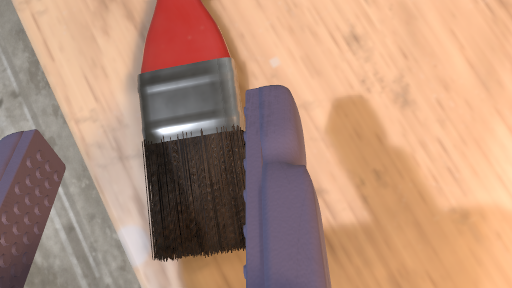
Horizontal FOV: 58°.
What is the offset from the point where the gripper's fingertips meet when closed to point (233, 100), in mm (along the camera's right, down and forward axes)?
(-6, -7, 41)

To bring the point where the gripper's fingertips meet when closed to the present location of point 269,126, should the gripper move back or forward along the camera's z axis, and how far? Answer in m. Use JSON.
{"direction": "back", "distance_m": 0.017}

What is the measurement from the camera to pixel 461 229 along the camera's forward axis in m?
0.15

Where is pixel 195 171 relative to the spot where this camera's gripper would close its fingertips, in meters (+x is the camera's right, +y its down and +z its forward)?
(-0.019, 0.017, 0.039)

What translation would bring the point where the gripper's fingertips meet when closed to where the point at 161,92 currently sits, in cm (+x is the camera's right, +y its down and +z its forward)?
(-3.1, -1.0, 4.4)

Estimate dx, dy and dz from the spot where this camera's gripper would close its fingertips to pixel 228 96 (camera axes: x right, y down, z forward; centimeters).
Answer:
(-0.8, -0.9, 4.1)

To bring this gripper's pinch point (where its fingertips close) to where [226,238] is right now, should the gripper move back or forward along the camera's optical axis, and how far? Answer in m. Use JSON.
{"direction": "forward", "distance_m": 0.037}

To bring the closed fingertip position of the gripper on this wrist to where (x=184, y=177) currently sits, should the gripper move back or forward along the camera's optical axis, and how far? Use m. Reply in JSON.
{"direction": "forward", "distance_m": 0.041}

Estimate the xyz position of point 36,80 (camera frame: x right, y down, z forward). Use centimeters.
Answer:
(-55.8, -16.2, 118.5)

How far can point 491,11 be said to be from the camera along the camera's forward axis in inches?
6.26

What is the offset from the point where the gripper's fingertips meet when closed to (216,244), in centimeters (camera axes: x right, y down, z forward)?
(-1.2, 4.1, 3.6)

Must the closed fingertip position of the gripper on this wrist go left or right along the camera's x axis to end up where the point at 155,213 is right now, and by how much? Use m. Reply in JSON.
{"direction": "left", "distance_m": 0.033}

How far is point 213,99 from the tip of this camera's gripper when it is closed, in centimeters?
4.4

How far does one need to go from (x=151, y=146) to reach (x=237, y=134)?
0.03 metres

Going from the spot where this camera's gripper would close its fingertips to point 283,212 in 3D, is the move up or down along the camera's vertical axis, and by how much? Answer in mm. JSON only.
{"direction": "down", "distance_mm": 20}

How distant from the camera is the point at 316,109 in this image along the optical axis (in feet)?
0.54

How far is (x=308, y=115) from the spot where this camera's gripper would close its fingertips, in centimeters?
5.1

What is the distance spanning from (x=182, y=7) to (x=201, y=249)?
0.281ft

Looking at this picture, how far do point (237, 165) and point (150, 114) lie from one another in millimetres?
36

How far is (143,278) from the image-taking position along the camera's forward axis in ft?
0.55
